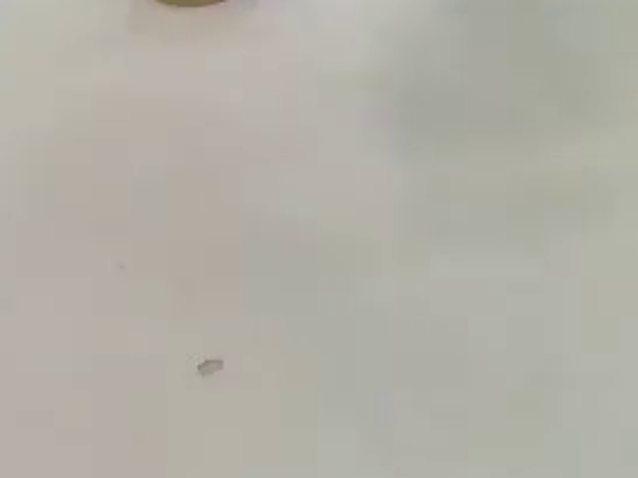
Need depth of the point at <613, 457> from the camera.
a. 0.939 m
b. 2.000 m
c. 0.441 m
c. 0.441 m
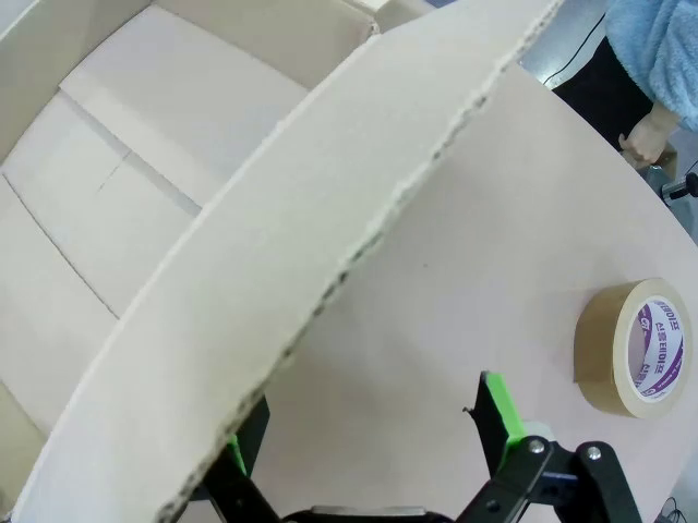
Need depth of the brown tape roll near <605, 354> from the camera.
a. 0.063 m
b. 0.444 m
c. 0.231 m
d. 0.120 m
c. 0.231 m
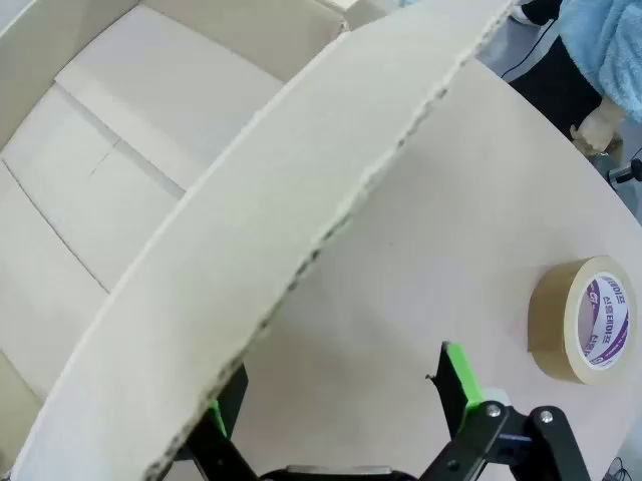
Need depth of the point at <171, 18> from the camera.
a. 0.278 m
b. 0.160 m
a. 0.278 m
